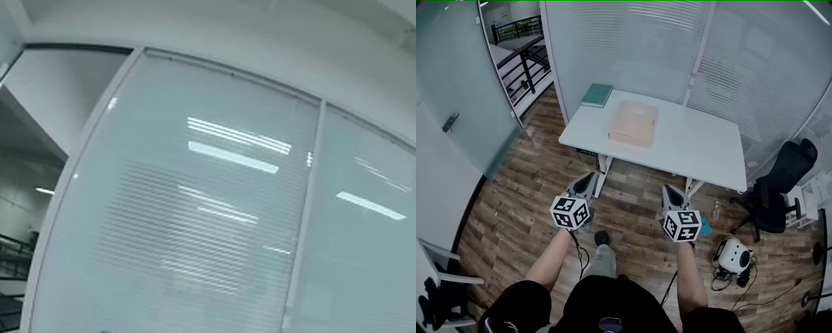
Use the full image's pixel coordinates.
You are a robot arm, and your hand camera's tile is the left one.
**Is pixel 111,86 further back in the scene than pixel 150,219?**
Yes.

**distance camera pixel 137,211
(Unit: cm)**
103.7 cm.

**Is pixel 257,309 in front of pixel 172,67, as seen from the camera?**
Yes.

